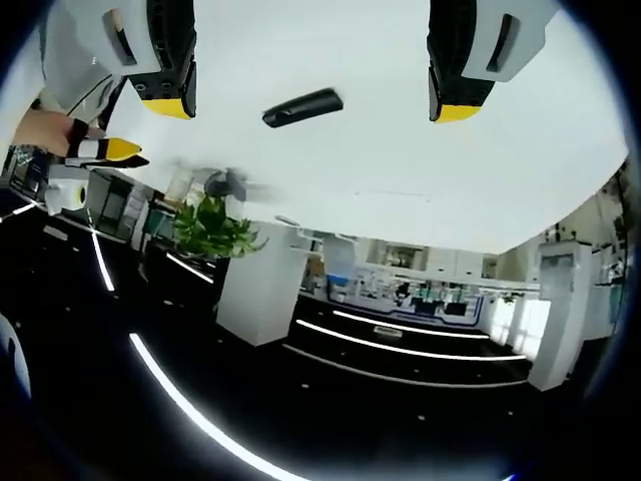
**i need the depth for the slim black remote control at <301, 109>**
0.304 m.

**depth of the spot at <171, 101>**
0.074 m.

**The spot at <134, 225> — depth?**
4.130 m.

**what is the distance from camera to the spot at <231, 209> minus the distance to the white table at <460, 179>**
0.404 m.

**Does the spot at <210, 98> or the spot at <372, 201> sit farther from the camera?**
The spot at <372, 201>.

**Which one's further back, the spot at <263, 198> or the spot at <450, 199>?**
The spot at <263, 198>.

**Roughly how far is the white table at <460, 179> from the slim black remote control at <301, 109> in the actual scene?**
0.353 m.

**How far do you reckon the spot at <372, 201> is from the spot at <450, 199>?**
0.244 m.

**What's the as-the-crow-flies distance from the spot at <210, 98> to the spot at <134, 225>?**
5.802 m.

